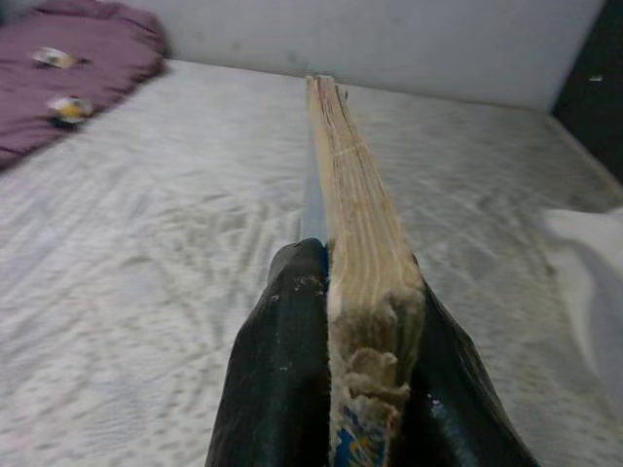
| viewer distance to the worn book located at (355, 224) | 0.071m. |
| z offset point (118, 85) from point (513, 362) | 0.500m. |
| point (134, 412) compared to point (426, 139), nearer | Point (134, 412). |
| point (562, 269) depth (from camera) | 0.592m. |
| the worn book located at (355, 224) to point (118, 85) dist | 1.128m. |
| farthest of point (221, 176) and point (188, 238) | Point (221, 176). |
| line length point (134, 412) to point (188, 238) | 0.278m. |
